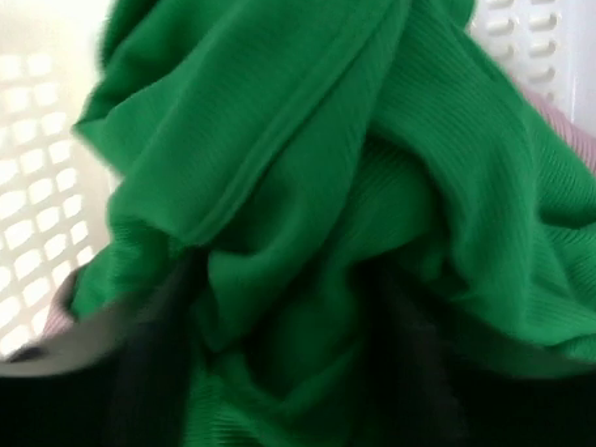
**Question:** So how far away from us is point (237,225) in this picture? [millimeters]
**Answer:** 102

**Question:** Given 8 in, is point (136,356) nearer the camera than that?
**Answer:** yep

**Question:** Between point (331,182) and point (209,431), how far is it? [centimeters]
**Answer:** 5.7

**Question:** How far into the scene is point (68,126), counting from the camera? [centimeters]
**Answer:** 18.1

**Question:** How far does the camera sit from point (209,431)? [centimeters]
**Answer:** 10.6

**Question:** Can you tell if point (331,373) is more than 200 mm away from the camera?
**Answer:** nope

